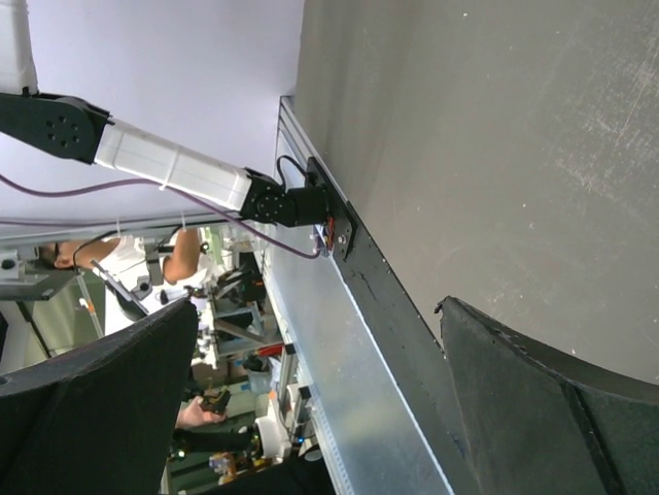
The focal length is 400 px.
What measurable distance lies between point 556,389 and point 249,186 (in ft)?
1.763

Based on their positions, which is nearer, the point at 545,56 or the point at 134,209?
the point at 545,56

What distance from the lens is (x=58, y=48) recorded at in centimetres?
65.3

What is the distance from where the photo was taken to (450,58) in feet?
1.172

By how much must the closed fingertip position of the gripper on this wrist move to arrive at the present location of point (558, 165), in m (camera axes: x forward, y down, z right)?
(0.125, -0.079, 0.161)

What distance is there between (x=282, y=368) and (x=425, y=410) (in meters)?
0.630

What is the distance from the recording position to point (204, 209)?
0.994m

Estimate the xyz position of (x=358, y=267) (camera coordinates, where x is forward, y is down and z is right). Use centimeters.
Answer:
(59.9, 2.5, 4.4)

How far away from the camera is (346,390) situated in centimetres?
72.2

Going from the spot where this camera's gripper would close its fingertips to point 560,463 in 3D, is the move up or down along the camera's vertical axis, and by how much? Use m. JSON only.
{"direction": "down", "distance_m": 0.020}

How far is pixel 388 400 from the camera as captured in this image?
563mm

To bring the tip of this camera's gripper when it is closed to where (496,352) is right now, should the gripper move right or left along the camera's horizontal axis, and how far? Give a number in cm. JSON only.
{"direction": "right", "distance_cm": 4.6}

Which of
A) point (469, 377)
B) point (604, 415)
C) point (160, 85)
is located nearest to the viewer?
point (604, 415)

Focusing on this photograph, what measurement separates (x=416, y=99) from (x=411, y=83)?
0.064 ft

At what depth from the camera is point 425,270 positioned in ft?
1.447

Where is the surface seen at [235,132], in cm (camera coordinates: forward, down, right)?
(86.8, -25.5, -20.3)

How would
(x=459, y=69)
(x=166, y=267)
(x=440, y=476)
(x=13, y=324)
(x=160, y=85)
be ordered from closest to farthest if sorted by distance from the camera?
(x=459, y=69)
(x=440, y=476)
(x=160, y=85)
(x=166, y=267)
(x=13, y=324)

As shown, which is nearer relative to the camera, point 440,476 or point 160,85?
point 440,476

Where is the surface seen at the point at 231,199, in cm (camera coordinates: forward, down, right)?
(57.0, -7.3, -13.9)

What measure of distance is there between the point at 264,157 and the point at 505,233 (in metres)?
0.718

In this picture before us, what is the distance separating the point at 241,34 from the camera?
0.731 meters

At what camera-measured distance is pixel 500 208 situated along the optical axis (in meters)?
0.328

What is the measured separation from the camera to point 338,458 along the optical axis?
0.819 metres

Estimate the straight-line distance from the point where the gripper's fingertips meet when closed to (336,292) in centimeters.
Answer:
55.6

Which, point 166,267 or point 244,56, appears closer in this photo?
point 244,56

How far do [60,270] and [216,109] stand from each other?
0.515m

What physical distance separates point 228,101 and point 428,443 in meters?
0.708
